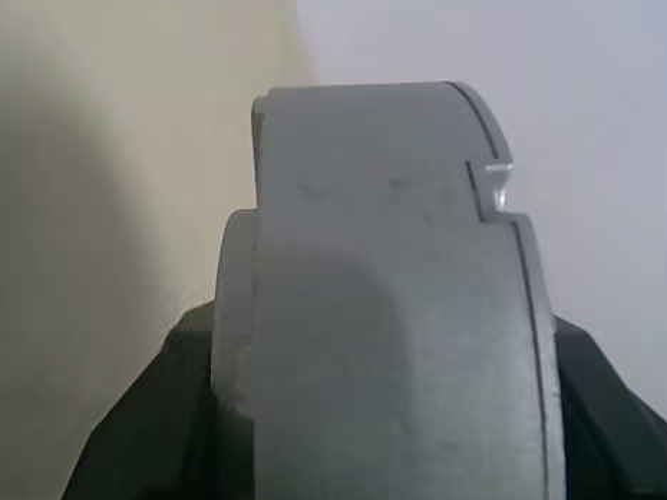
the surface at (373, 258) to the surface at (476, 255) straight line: 1 centimeter
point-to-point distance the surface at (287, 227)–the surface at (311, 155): 1 centimeter
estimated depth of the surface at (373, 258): 6 centimeters
